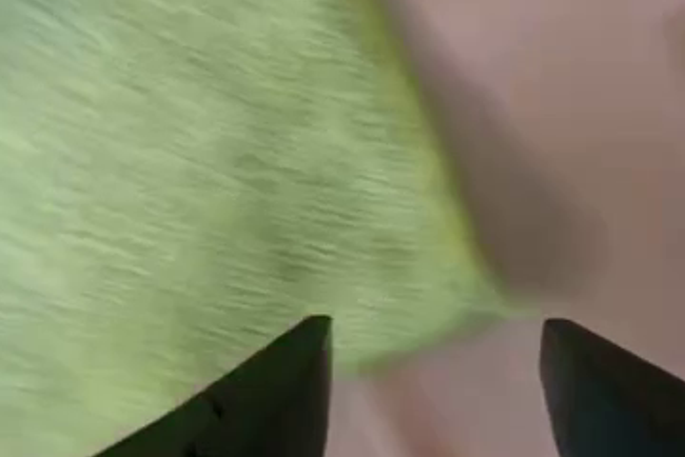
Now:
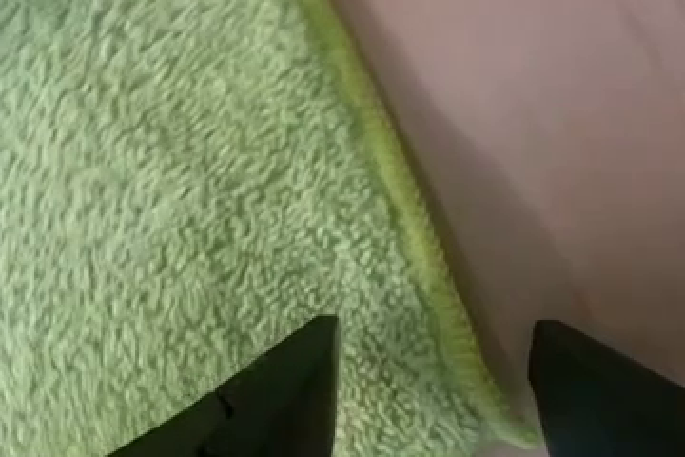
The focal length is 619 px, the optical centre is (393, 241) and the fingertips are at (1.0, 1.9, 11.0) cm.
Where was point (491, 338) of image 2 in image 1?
[482, 229]
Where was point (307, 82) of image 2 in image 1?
[336, 30]
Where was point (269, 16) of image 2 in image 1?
out of view
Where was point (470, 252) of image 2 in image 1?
[465, 162]
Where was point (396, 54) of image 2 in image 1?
[408, 11]
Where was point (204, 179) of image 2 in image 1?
[241, 106]
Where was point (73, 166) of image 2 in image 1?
[125, 98]
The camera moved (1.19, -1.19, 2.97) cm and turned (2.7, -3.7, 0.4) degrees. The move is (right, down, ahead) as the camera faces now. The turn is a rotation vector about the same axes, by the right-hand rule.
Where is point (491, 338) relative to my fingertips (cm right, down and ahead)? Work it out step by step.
Match in image 1: (482, 229)
Lens distortion: small
With the camera's turn undone = (482, 229) rotated by (-2.7, 3.7, -0.4) degrees = (523, 257)
Shift in y = 257 - 338 = -81 px
Pixels from centre = 257 - 241 = 16 px
Depth = (focal length · move down - pixels from centre · move ahead) / shift = (619 · (-1.19) - 16 · 2.97) / (-81) = (-736.61 - 47.52) / (-81) = -784.13 / (-81) = 9.7 cm
Right of the camera = (x - centre x) · depth / focal length = (491 - 393) · 9.7 / 619 = 1.5 cm
Down from the camera = (y - centre y) · depth / focal length = (338 - 241) · 9.7 / 619 = 1.5 cm
From the fingertips = (right, down, depth) - fingertips = (1.5, 1.5, 9.7) - (1.0, 1.9, 11.0) = (0.5, -0.4, -1.3) cm
Between the fingers? yes
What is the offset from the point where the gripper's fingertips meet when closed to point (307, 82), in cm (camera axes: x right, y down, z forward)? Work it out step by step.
Match in image 1: (336, 30)
Lens distortion: small
With the camera's turn undone = (336, 30) rotated by (-2.7, 3.7, -0.4) degrees = (375, 63)
Shift in x = 375 - 307 = 68 px
Pixels from centre = 375 - 393 = -18 px
Depth = (focal length · move right - pixels from centre · move ahead) / shift = (619 · 1.19 - (-18) · 2.97) / 68 = (736.61 - (-53.46)) / 68 = 790.07 / 68 = 11.6 cm
Right of the camera = (x - centre x) · depth / focal length = (307 - 393) · 11.6 / 619 = -1.6 cm
Down from the camera = (y - centre y) · depth / focal length = (82 - 241) · 11.6 / 619 = -3.0 cm
From the fingertips = (right, down, depth) - fingertips = (-1.6, -3.0, 11.6) - (1.0, 1.9, 11.0) = (-2.6, -4.9, 0.6) cm
Between the fingers? no
